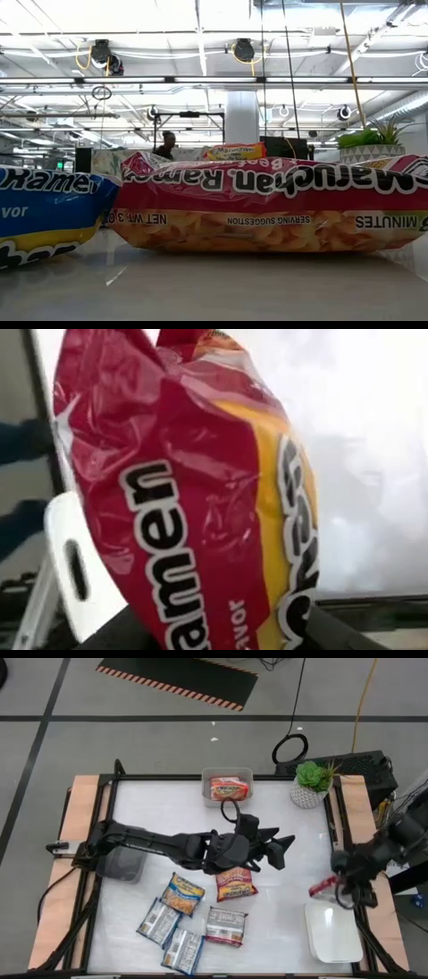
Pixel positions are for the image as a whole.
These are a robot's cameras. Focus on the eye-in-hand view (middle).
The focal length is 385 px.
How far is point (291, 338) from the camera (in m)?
0.304
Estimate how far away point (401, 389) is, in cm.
28.3
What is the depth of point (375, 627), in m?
0.302
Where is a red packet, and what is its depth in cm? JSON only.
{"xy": [199, 544], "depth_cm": 6.3}
